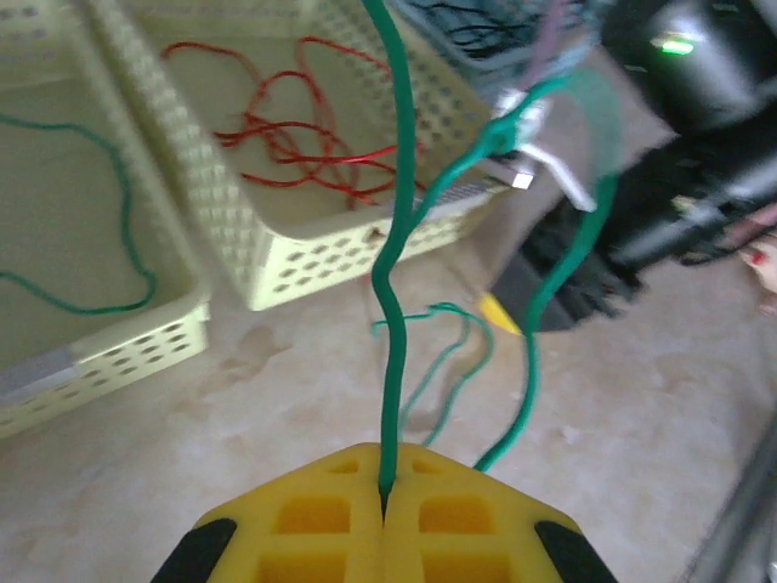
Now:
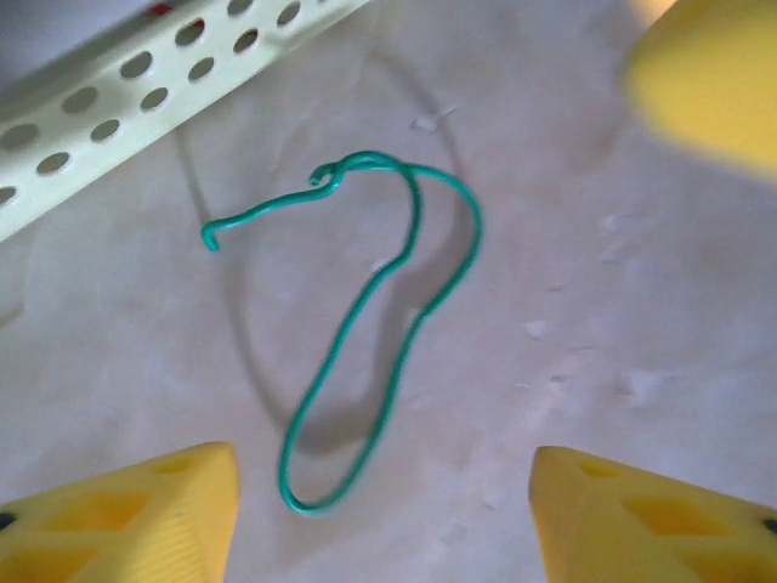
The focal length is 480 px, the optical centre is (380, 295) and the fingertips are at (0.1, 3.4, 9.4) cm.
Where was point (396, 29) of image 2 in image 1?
[457, 259]
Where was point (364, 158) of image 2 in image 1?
[447, 305]
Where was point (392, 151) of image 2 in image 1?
[458, 305]
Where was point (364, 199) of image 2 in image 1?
[441, 325]
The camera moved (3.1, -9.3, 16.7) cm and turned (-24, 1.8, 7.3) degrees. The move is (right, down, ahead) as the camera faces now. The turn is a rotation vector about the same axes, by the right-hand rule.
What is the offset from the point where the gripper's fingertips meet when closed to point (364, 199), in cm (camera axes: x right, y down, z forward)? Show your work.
Match in image 1: (441, 325)
Lens distortion: small
Without the rotation = (441, 325) rotated by (24, -1.8, -7.3) degrees = (419, 109)
Shift in y = 109 - 199 = -90 px
Pixels from centre = 109 - 295 = -186 px
Depth = (focal length * move down - pixels from centre * move ahead) / shift = (480 * (-9.3) - (-186) * 16.7) / (-90) = (-4464 - (-3106.2)) / (-90) = -1357.8 / (-90) = 15.1 cm
Right of the camera = (x - centre x) * depth / focal length = (364 - 380) * 15.1 / 480 = -0.5 cm
Down from the camera = (y - centre y) * depth / focal length = (199 - 295) * 15.1 / 480 = -3.0 cm
Offset = (right, down, depth) - fingertips = (-0.5, -3.0, 15.1) - (0.1, 3.4, 9.4) = (-0.6, -6.4, 5.7) cm
Would the fingertips close on that exact spot? no
